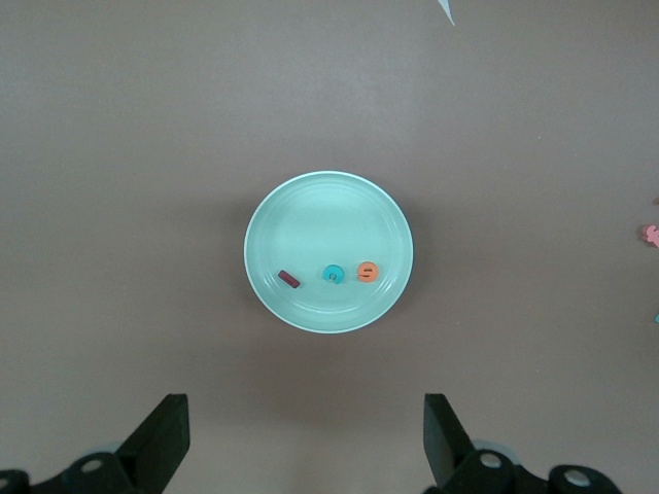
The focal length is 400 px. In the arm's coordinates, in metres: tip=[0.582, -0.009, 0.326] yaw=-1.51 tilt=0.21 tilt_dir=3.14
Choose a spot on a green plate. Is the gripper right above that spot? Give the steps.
Green plate: pixel (323, 218)
Spot straight below the gripper: (327, 222)
Error right in the picture ≈ -0.004 m
Error up in the picture ≈ 0.005 m
Picture right, in the arm's axes = (cos(yaw), sin(yaw)) = (cos(-1.51), sin(-1.51)) = (0.061, -0.998)
Picture up, in the arm's axes = (-sin(yaw), cos(yaw)) = (0.998, 0.061)
Move = error right · picture right + error up · picture up = -0.004 · (0.061, -0.998) + 0.005 · (0.998, 0.061) = (0.005, 0.004) m
Goal = tip + move = (0.582, -0.009) + (0.005, 0.004) = (0.587, -0.005) m
Distance to move = √(0.005² + 0.004²) = 0.006 m
Lined up (within 0.02 m)? 0.006 < 0.02, so yes
